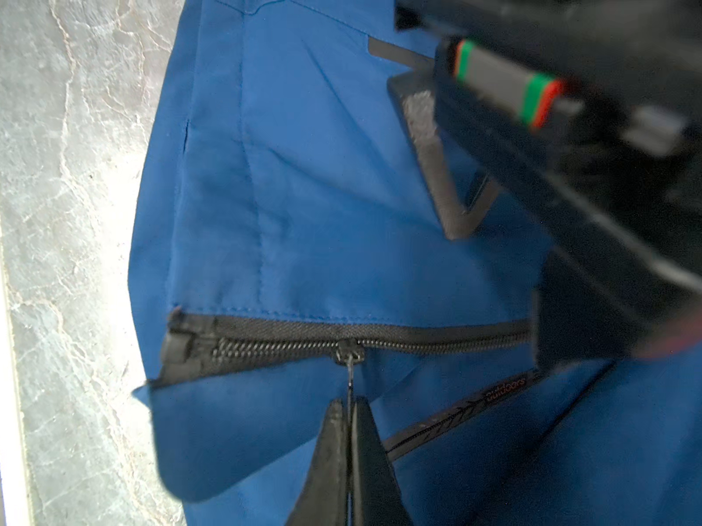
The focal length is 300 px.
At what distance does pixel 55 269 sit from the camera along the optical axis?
156 millimetres

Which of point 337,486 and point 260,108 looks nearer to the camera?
point 337,486

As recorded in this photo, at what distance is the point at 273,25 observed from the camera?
161 mm

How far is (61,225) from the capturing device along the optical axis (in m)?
0.157

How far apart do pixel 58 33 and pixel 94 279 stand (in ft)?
0.428

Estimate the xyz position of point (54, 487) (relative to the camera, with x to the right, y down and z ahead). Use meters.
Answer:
(-0.151, 0.106, 0.152)

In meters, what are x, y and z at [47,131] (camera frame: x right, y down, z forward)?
(-0.165, -0.067, 0.157)

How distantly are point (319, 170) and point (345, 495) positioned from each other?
0.373 ft

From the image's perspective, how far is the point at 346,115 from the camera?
0.144m

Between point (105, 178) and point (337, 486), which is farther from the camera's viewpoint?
point (105, 178)

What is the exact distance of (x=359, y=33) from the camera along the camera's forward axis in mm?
156

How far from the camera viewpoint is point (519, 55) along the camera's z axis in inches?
2.27

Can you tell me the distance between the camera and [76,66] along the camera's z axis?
6.35 inches

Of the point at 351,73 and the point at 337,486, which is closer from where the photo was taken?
the point at 337,486

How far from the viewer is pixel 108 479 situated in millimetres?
156

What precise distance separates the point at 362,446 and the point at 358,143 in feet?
0.382

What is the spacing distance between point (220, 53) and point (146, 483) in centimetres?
22.1
